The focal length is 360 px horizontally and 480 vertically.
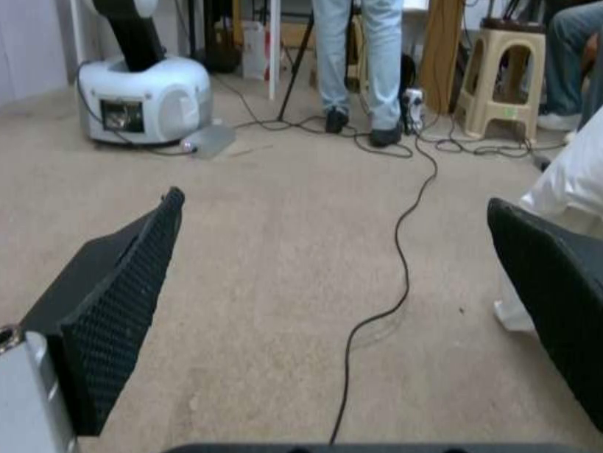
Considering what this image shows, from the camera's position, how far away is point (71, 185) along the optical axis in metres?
1.227

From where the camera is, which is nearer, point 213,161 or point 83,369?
point 83,369

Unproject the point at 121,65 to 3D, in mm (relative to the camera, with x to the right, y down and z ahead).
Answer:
(-767, -513, 1544)

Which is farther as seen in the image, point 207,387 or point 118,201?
point 118,201

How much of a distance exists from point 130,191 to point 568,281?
129.2 cm

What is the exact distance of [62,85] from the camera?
228.8 centimetres

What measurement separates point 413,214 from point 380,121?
580mm

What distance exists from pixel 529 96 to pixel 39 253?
7.062 ft

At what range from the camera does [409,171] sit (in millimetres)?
1490

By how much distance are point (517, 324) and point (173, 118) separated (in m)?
1.319

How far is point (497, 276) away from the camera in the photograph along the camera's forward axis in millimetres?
945

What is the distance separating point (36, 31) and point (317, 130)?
166.6 cm

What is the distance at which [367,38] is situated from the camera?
1.660 metres

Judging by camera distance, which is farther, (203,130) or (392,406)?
(203,130)

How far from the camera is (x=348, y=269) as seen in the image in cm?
93.5

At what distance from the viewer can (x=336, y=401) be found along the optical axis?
63.2 centimetres

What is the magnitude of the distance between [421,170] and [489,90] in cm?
69.2

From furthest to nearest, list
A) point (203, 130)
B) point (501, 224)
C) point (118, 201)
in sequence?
point (203, 130)
point (118, 201)
point (501, 224)

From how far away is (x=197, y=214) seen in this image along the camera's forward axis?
1.116m

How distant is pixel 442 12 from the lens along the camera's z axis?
222.9 cm

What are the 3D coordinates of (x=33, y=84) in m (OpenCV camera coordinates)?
(-1.524, -0.608, 2.073)

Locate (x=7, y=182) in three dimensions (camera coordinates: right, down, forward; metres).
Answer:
(-0.981, -0.111, 1.224)

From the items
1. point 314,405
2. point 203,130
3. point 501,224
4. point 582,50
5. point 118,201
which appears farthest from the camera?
point 582,50
